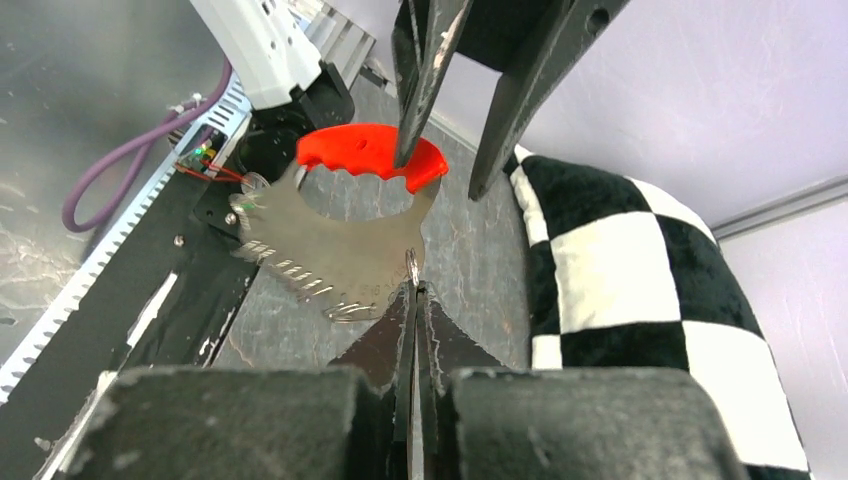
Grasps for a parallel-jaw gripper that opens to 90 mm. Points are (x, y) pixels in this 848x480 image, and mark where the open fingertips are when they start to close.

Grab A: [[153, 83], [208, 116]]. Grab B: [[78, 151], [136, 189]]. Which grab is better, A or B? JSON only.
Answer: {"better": "B", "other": "off_balance"}

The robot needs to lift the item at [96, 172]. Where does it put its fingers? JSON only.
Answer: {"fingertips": [[115, 144], [143, 165]]}

